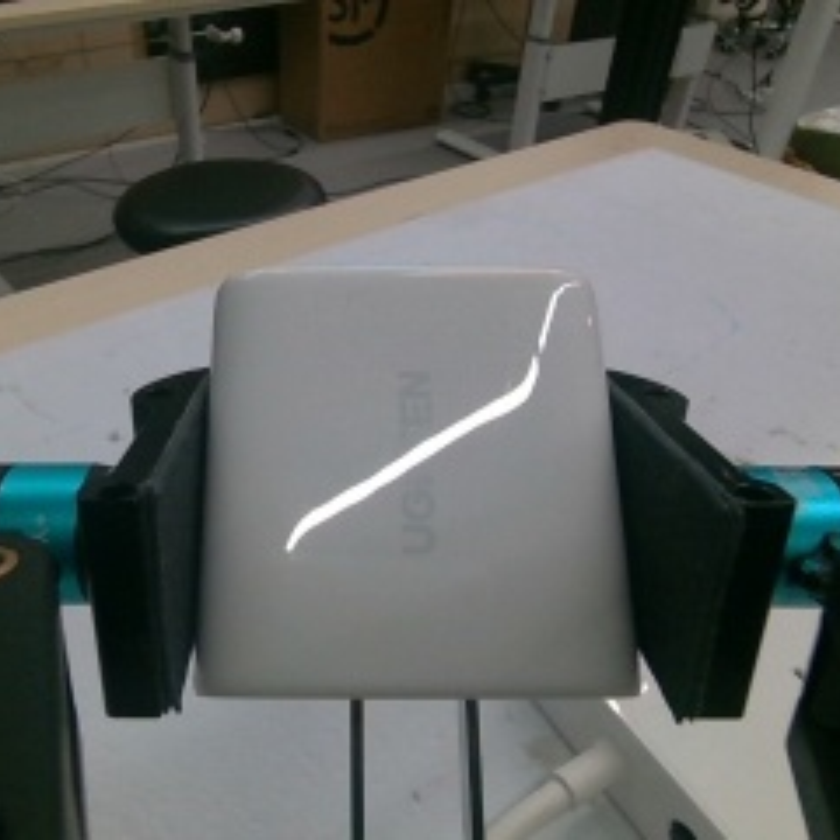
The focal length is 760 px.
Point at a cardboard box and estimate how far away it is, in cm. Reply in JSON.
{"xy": [362, 43], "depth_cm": 243.4}
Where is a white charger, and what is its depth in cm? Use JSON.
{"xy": [418, 554], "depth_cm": 8.9}
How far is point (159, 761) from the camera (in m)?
0.214
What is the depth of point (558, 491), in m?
0.092
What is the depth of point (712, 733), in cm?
19.1
